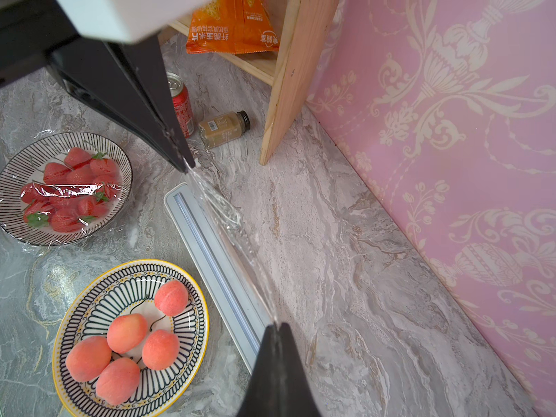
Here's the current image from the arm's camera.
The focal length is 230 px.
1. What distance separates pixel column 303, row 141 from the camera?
569 millimeters
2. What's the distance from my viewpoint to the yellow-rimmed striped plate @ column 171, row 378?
352 millimeters
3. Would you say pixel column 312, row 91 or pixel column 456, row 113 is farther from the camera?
pixel column 312, row 91
